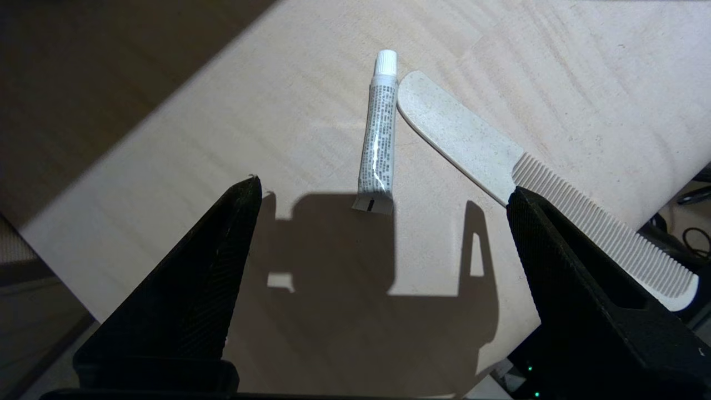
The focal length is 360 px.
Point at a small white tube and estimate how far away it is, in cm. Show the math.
Pixel: (377, 134)
Opposite edges: (372, 212), (379, 52)
Size in pixels = √((379 − 372)² + (212 − 52)²) = 160 px
Real size ≈ 7.1 cm
Distance from the camera = focal length × real size ÷ size in pixels = 360 × 7.1 ÷ 160 = 16.0 cm
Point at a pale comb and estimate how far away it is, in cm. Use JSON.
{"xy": [533, 178], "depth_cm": 16.3}
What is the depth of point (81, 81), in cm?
15.9
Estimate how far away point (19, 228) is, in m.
0.157
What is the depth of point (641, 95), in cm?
16.9
